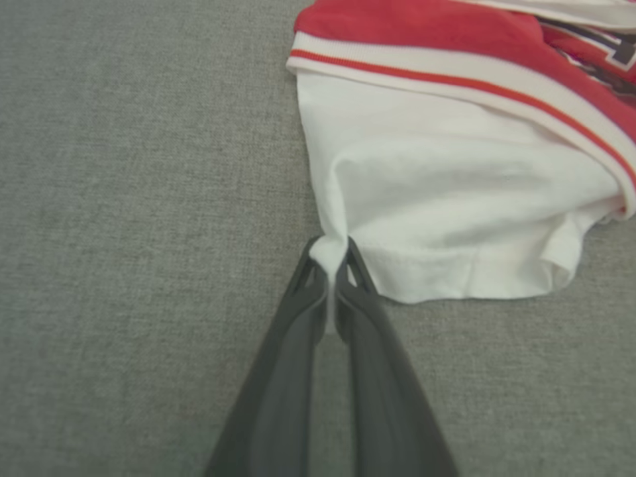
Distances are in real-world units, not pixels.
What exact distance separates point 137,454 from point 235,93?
13.1cm

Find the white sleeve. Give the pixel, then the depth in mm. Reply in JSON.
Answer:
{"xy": [460, 193], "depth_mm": 103}

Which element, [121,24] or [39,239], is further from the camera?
[121,24]

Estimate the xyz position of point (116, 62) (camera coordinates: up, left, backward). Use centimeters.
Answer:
(7.9, 9.1, -14.0)

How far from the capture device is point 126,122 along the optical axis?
126 millimetres

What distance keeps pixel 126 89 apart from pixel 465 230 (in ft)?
0.48

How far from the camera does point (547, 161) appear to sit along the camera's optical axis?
0.10 meters

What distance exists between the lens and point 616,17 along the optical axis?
0.440ft

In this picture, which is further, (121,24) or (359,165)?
(121,24)

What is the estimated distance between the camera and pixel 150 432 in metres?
0.09

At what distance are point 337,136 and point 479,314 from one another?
0.252 ft

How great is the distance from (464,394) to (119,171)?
0.14 m

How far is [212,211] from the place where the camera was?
0.11 meters

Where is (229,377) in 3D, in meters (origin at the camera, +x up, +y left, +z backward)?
(-0.041, 0.026, -0.096)

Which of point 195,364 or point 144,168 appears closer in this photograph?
point 195,364

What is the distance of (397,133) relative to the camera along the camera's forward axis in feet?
0.34

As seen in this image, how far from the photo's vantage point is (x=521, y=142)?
0.359ft

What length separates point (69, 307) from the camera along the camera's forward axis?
0.325 feet
